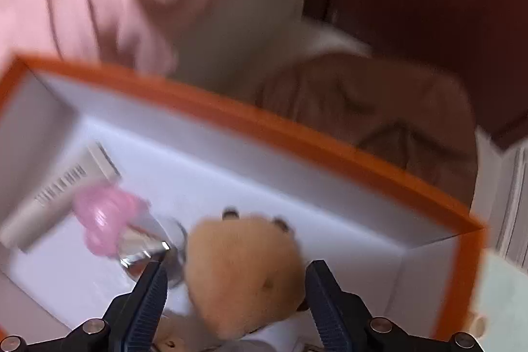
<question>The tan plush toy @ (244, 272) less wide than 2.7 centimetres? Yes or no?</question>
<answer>no</answer>
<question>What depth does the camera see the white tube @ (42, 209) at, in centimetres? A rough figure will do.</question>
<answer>14 centimetres</answer>
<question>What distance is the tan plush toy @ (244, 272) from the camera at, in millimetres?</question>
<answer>117 millimetres</answer>
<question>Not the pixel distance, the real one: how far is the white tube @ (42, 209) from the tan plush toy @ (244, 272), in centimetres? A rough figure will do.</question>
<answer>12 centimetres</answer>
